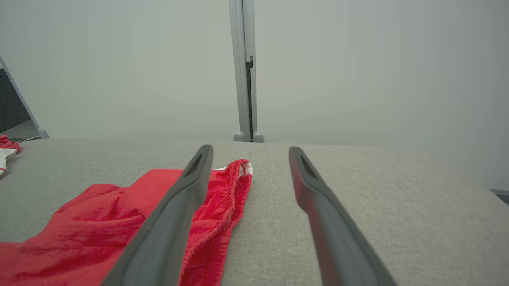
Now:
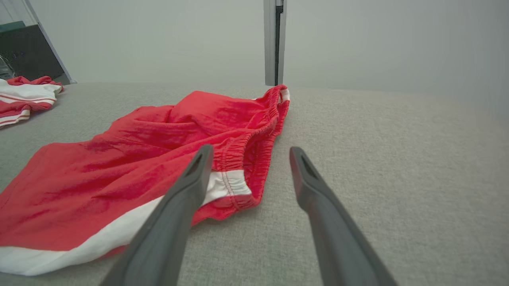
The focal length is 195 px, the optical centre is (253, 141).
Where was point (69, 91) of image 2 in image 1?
[25, 154]
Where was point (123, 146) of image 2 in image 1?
[58, 252]
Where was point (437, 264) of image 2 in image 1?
out of view
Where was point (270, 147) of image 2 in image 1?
[225, 244]
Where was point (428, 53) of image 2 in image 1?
[390, 101]
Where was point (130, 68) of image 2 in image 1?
[101, 117]
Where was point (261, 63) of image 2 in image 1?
[235, 112]
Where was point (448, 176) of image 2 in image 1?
[416, 264]
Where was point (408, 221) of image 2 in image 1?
out of view
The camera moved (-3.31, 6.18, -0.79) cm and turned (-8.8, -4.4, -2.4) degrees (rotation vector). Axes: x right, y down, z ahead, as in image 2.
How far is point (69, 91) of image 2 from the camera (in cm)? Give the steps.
Same point in image 1: (25, 154)
Lens distortion: too large to triangulate
Depth ≈ 45.3 cm
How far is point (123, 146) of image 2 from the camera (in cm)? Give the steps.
Same point in image 1: (58, 252)
Lens distortion: too large to triangulate
Depth ≈ 20.2 cm
